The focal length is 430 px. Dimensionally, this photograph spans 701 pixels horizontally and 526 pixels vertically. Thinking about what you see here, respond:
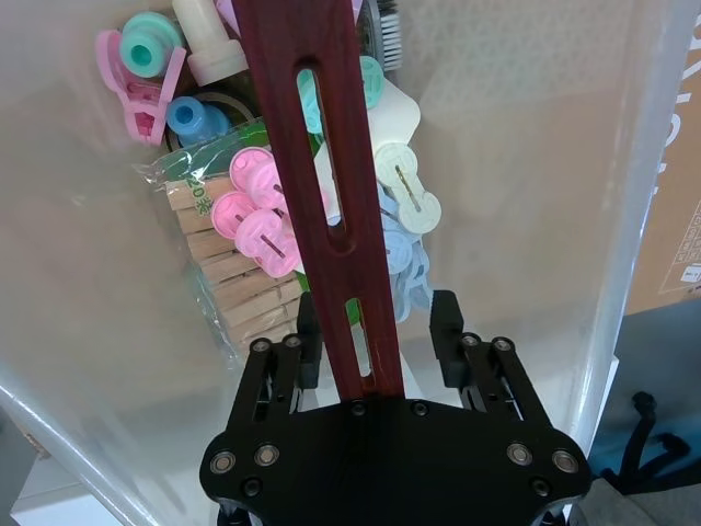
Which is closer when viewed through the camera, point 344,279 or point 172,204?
point 344,279

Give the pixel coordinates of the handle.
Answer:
[325,186]

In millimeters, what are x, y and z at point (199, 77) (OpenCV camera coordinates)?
(-70, -88, 202)

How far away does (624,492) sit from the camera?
1.18m

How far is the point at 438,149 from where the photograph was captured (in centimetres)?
27.2

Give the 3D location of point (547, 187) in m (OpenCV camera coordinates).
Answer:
(0.143, -0.054, 0.308)

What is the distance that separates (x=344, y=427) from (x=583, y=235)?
0.30 m

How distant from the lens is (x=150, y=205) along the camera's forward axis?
0.25 m

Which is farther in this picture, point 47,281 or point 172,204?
point 47,281

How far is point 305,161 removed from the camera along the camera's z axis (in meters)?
0.09

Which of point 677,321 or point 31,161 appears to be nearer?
point 31,161

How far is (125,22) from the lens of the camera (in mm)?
196

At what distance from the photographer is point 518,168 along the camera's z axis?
0.962 ft

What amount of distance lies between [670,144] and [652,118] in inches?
1.28

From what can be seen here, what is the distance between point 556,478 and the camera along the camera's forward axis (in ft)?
0.33

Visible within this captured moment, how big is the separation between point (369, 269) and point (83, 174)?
200 mm

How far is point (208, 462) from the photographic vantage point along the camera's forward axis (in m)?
0.11
